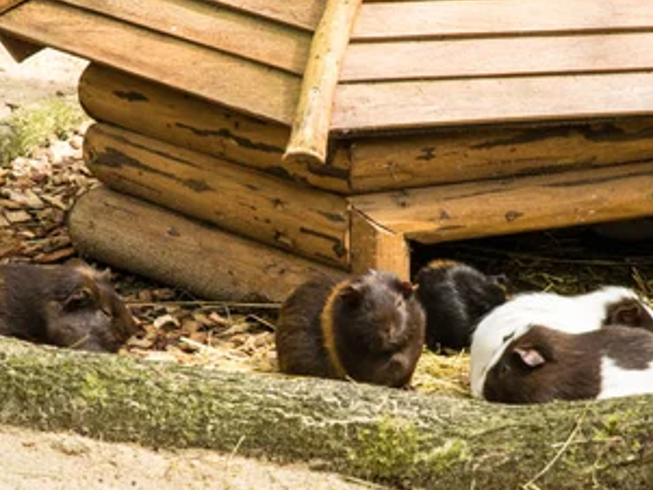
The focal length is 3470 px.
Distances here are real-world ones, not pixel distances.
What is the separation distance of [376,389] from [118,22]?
3.68 metres

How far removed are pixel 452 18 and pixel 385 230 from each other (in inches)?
31.4

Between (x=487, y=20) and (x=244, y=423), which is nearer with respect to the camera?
(x=244, y=423)

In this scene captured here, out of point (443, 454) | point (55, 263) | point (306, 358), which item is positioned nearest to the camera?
point (443, 454)

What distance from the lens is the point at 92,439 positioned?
9.88 metres

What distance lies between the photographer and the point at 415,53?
12.2 metres

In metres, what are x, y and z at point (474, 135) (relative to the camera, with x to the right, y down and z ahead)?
(0.53, -0.39, 12.43)

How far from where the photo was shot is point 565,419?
30.3ft

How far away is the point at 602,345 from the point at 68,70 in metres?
9.00

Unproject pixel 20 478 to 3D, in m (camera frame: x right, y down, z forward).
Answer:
(-0.83, 0.63, 9.42)

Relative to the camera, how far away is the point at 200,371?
10024mm

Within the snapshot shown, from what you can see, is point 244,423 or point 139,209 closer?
point 244,423

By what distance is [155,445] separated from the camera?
9826 millimetres

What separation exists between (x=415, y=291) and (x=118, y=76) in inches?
77.6

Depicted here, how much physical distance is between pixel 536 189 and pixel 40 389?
129 inches

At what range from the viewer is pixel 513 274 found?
1444 centimetres

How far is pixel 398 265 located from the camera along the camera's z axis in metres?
12.6

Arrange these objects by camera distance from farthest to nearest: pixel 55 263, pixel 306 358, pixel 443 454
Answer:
pixel 55 263 > pixel 306 358 > pixel 443 454

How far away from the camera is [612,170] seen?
42.7 feet

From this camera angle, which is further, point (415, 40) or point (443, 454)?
point (415, 40)

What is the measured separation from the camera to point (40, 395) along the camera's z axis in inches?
393

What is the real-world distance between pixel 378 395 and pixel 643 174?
356cm

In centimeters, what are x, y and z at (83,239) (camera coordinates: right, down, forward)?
(-100, -2, 1431)
